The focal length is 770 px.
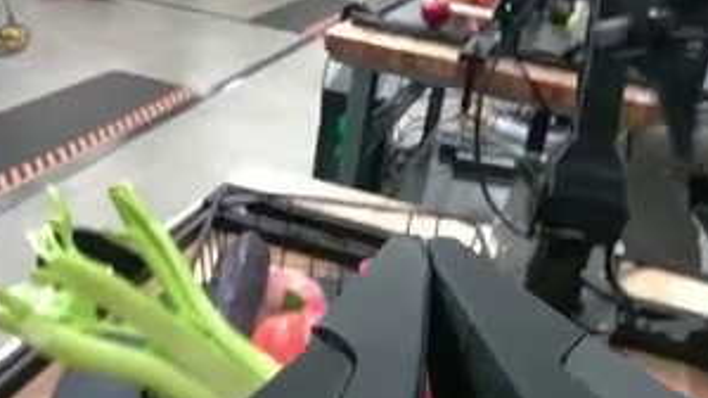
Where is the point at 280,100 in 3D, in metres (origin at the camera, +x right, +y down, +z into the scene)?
(-0.366, -0.499, 3.845)

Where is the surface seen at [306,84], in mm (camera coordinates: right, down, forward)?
(-254, -627, 4138)

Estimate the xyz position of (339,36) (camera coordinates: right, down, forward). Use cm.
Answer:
(-3.3, -38.8, 180.7)

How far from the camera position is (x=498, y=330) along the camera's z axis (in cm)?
7.7

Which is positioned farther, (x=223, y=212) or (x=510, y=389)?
(x=223, y=212)

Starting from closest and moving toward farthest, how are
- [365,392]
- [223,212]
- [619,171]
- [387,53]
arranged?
[365,392] < [619,171] < [223,212] < [387,53]

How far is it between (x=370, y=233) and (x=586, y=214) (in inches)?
9.43

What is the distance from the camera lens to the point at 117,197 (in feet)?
1.502

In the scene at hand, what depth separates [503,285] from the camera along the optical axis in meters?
0.087

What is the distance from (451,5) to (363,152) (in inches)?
18.14

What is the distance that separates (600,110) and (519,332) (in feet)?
2.127

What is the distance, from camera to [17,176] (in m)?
2.750

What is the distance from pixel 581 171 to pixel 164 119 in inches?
115.07

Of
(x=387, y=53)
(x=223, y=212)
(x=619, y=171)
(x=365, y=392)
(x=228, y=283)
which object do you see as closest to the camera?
(x=365, y=392)

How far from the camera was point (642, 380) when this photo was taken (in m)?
0.066

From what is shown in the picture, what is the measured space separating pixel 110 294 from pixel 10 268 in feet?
6.675

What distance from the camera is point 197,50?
14.389 ft

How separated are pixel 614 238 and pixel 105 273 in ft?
1.626

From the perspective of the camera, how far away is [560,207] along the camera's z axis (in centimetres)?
71.4

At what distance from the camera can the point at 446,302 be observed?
0.087 meters

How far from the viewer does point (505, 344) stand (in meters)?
0.074
